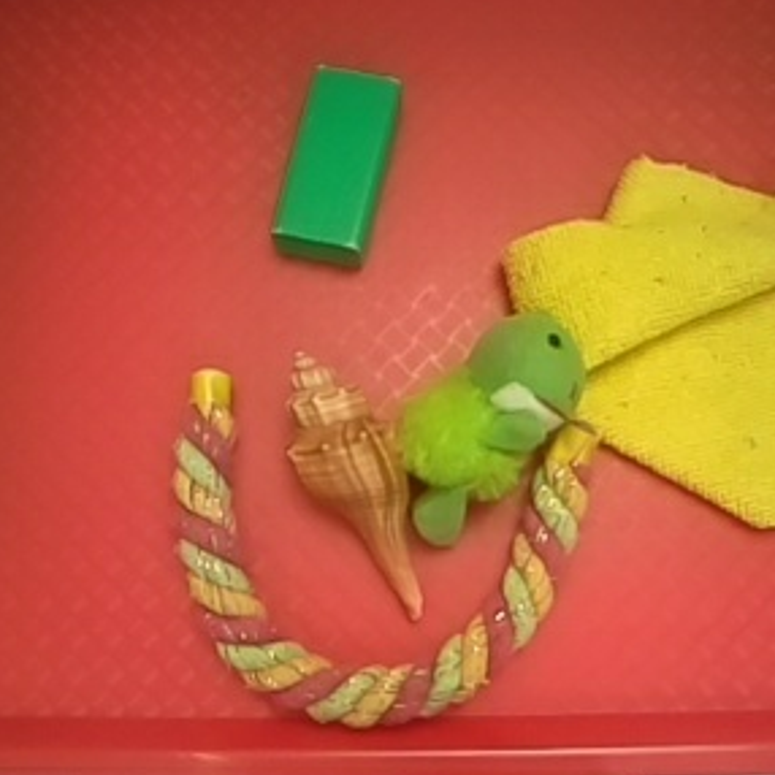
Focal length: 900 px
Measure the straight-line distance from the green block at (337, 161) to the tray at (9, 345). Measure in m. That's roughly 0.125 m.
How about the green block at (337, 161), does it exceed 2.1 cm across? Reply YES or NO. YES
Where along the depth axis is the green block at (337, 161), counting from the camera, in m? About 0.292 m from the camera.
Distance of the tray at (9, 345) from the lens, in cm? It's about 29.3 cm away.
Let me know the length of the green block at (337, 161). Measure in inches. Somewhere around 2.7 in.
